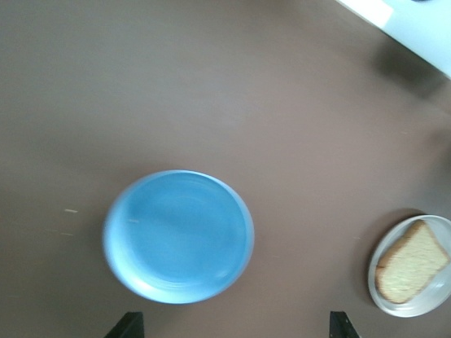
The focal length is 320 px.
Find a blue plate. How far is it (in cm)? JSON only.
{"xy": [179, 236], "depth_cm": 46.5}
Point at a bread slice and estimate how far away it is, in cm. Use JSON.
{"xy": [409, 265], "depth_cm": 57.4}
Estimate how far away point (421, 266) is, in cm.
58.0
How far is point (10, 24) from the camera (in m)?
0.364
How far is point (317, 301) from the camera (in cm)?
56.0
